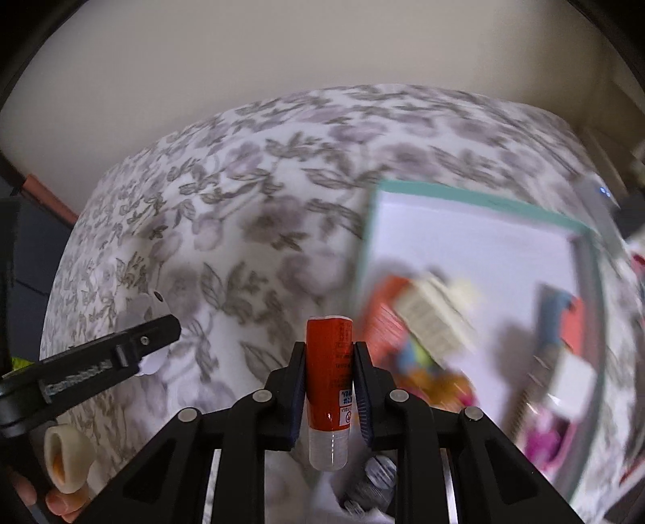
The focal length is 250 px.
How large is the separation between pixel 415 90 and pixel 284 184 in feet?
0.893

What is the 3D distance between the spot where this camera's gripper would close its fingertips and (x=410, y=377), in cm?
6.1

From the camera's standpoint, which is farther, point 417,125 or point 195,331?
point 417,125

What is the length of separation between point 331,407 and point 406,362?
72mm

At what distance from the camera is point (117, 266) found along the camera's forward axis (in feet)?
0.958

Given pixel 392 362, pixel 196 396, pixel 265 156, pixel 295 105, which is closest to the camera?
pixel 392 362

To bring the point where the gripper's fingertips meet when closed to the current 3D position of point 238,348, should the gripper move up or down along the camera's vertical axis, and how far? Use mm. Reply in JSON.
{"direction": "down", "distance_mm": 20}

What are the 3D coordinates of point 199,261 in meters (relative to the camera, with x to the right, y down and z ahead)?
(-0.141, -0.025, 0.248)

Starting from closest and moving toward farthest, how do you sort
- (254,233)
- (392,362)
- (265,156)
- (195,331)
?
(392,362) → (195,331) → (254,233) → (265,156)

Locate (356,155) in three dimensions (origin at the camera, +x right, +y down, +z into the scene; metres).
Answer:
(0.033, -0.144, 0.251)

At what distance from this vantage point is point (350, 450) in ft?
0.498

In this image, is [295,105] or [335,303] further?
[295,105]

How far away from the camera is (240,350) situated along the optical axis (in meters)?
0.201

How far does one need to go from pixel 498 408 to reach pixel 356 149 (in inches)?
11.51

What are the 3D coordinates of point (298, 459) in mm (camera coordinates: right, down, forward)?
(-23, 138, 159)

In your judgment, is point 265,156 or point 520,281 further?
point 265,156

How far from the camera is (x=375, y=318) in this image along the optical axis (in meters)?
0.163

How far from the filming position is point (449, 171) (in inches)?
8.65

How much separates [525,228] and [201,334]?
1.084 ft

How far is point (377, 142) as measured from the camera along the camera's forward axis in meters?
0.253

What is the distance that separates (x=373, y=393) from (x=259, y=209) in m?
0.227

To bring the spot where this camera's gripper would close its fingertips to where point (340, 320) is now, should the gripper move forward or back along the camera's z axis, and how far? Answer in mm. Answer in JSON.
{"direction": "back", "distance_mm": 21}

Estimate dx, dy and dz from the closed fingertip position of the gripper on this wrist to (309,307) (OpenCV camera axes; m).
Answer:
(-0.015, -0.017, 0.073)

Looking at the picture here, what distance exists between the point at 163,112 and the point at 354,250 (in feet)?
1.918

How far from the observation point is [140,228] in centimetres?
30.8

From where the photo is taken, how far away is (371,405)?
0.076m

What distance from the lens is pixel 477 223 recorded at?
7.52 inches
